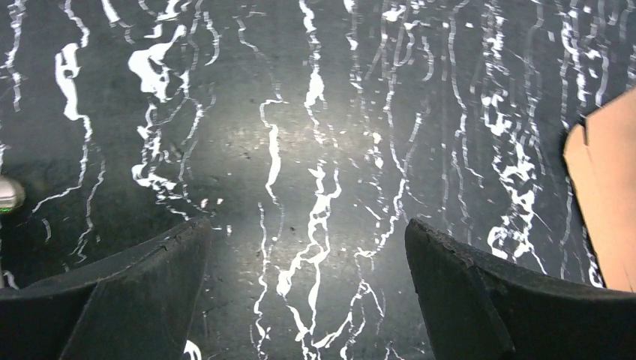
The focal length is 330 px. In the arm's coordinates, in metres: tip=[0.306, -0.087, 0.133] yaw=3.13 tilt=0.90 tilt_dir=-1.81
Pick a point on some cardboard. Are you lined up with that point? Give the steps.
Cardboard: at (599, 153)
Where the gripper would land if lowered straight down: (268, 203)
Error right in the image ≈ 0.363 m
Error up in the image ≈ 0.050 m
Image right, in the arm's axes = (cos(yaw), sin(yaw)) = (cos(3.13), sin(3.13)) = (-1.000, 0.012)
Image up, in the arm's axes = (-sin(yaw), cos(yaw)) = (-0.012, -1.000)
Move = error right * image right + error up * image up = 0.363 * (-1.000, 0.012) + 0.050 * (-0.012, -1.000) = (-0.364, -0.046) m
Target = tip + move = (0.306, -0.087) + (-0.364, -0.046) = (-0.058, -0.133) m
Distance to move = sqrt((-0.364)^2 + (-0.046)^2) = 0.367 m
Lined up (within 0.02 m)? 0.367 >= 0.02, so no
